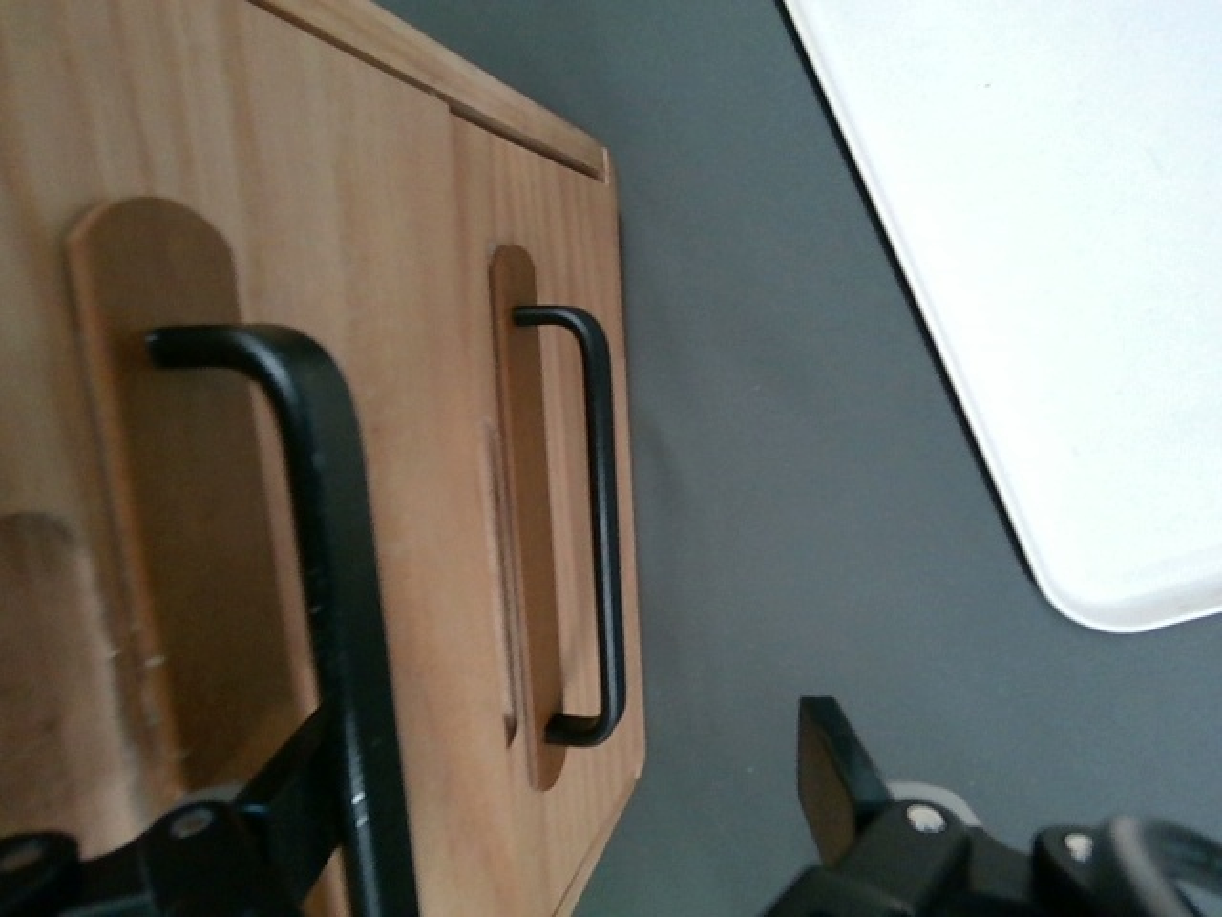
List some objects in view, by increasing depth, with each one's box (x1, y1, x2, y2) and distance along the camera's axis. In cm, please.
- wooden cabinet: [0, 0, 643, 917]; 17.7 cm
- white plastic tray: [787, 0, 1222, 632]; 31.2 cm

